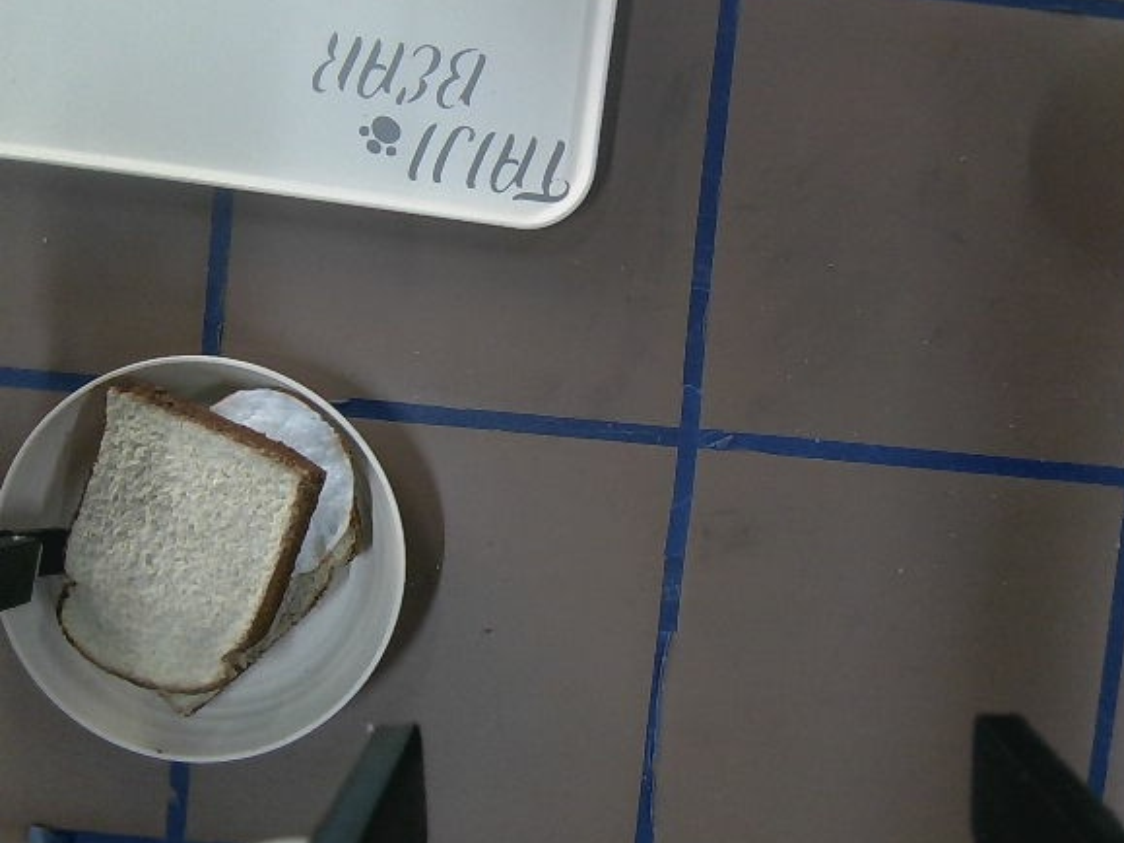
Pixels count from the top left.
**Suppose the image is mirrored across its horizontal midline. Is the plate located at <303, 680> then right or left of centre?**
left

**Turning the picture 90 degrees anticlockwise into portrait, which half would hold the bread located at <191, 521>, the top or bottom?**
bottom

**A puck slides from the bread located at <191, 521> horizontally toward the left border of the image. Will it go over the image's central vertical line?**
no

